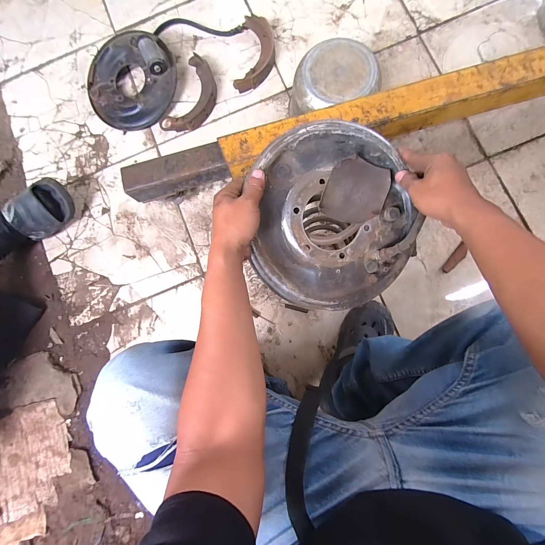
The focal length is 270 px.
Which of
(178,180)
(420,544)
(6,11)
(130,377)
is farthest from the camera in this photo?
(6,11)

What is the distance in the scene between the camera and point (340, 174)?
39.6cm

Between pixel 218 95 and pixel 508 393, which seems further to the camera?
pixel 218 95

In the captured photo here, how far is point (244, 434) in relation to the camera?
0.255 meters

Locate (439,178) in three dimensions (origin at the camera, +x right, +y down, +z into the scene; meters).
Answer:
(0.204, -0.115, 0.330)

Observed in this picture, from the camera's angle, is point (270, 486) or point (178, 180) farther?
point (178, 180)

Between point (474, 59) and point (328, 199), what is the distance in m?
0.725

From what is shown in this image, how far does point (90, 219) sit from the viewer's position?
767 millimetres

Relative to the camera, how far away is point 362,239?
0.418m

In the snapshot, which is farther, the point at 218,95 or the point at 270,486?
the point at 218,95

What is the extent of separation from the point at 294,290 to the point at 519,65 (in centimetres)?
66.0

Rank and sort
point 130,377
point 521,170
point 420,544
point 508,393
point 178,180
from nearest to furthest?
point 420,544
point 130,377
point 508,393
point 178,180
point 521,170

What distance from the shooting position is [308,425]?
329 mm

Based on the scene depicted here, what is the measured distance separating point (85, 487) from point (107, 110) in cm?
99.3

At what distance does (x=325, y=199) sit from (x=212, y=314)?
0.759 ft

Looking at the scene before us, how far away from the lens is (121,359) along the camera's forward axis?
0.975ft

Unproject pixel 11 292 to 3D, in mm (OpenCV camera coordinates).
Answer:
(-711, 55, 737)

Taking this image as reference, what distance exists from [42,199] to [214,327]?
0.675 m

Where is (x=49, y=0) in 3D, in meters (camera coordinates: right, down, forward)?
(-0.680, -0.831, 0.827)

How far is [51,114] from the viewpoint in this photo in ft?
2.609

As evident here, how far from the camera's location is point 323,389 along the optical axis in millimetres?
608

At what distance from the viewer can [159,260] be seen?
734 millimetres

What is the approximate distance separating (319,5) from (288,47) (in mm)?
157
